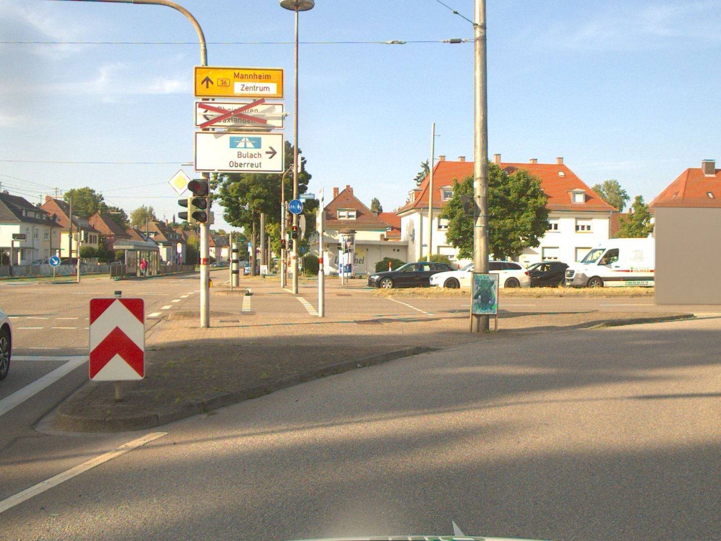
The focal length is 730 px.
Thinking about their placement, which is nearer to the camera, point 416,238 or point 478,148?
point 478,148

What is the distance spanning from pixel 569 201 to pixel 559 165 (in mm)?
5645

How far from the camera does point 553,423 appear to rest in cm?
705

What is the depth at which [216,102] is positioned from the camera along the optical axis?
16.0 m

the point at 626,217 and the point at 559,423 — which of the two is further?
the point at 626,217

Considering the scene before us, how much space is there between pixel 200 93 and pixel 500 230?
43.5m

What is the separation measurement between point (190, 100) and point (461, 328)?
7.69 metres

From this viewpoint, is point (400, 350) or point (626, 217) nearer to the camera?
point (400, 350)

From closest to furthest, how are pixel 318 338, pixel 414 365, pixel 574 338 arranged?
pixel 414 365, pixel 318 338, pixel 574 338

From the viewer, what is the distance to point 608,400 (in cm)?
829

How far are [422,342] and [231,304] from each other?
1221 cm

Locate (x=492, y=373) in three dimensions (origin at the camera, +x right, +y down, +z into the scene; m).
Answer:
(1.85, 1.38, 10.14)

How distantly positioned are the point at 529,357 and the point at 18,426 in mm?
8086

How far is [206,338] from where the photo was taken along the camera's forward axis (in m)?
13.7

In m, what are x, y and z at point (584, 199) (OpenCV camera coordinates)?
(22.97, -6.98, 73.89)

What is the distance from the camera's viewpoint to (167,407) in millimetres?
6962

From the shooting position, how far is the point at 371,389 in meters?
8.72

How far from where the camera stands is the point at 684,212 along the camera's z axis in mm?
73954

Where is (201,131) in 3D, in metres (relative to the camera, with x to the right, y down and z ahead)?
(-3.53, -2.94, 16.26)

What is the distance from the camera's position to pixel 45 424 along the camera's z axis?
21.9 feet

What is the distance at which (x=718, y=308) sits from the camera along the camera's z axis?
24.3 metres

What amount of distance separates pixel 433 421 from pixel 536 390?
2.40 m

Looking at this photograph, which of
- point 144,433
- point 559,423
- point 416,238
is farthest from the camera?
point 416,238
